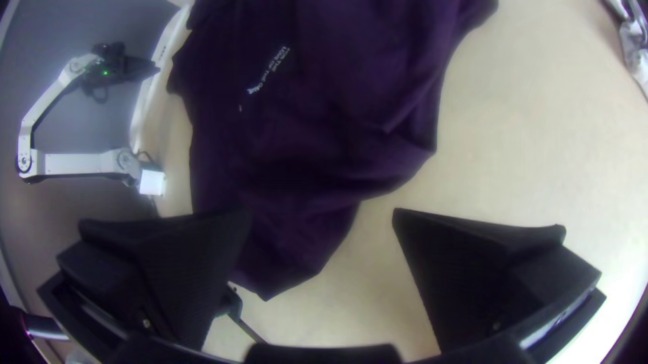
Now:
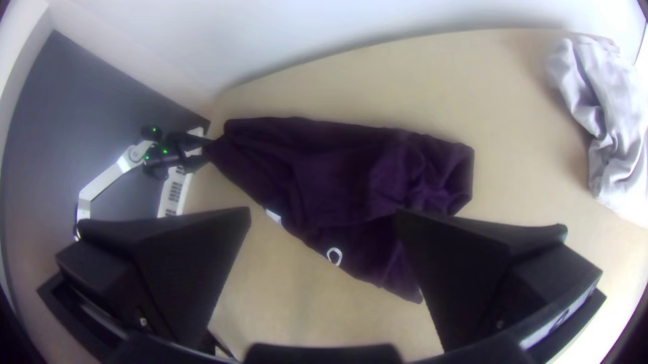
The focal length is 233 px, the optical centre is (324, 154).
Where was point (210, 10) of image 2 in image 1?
out of view
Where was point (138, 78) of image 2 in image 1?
out of view
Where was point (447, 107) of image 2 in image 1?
out of view
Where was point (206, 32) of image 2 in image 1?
out of view
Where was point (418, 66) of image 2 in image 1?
out of view
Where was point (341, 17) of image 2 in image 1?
out of view
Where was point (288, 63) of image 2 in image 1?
out of view
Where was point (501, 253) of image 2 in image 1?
on the gripper
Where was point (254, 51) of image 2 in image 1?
out of view
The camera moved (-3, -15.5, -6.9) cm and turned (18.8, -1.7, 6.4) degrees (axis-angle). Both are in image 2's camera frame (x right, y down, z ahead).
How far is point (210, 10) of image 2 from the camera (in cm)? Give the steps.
Same point in image 1: out of view, so can't triangulate
Depth ~ 54.8 cm
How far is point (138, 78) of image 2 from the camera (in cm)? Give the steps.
Same point in image 1: out of view, so can't triangulate
Depth ~ 115.3 cm
